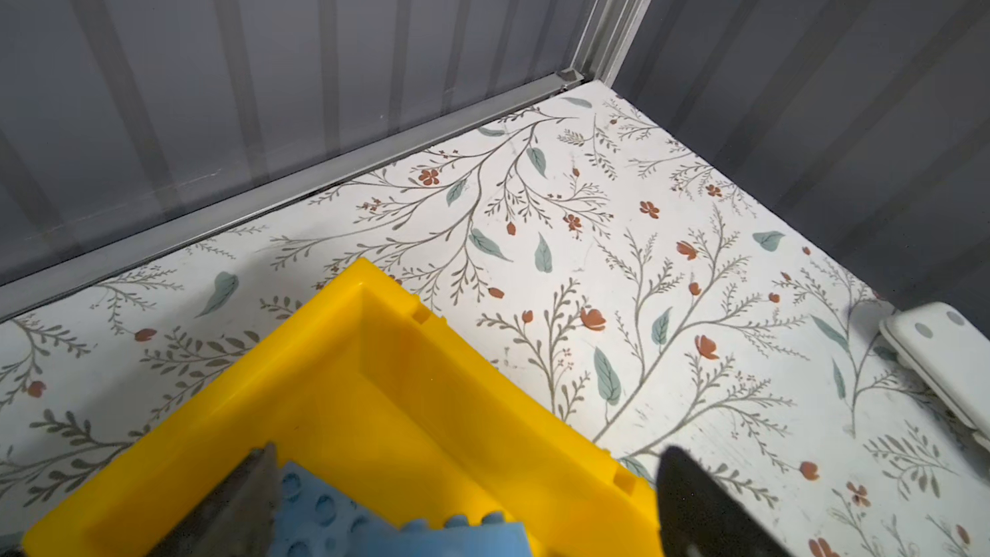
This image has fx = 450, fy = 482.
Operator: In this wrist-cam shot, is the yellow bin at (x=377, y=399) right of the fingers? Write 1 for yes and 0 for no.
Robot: 0
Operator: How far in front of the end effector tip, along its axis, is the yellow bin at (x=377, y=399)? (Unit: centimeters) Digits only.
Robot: 10.0
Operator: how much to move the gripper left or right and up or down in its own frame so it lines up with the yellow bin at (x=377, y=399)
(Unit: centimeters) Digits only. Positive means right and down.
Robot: [-4.3, 9.0]
